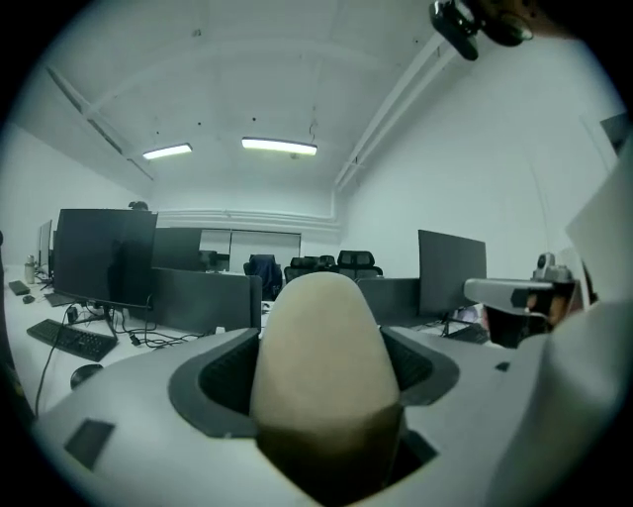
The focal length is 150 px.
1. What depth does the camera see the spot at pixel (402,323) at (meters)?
0.615 m
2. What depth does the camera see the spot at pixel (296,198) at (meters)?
3.379 m
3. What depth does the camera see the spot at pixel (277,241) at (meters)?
3.543 m
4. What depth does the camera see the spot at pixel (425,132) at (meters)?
1.201 m
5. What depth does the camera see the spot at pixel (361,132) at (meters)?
2.115 m
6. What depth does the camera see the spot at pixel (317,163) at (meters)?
3.002 m
